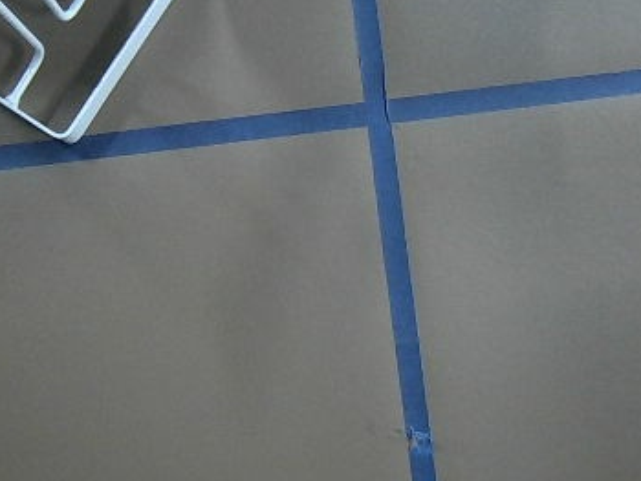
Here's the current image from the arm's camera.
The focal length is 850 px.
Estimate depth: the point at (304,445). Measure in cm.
34.1 centimetres
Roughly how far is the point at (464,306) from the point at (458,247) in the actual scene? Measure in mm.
24 millimetres
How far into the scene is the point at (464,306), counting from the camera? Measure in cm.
34.5 centimetres
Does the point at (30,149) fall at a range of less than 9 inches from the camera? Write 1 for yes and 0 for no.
0
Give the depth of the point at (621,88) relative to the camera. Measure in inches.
13.8 inches
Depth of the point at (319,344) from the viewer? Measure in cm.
34.3 centimetres
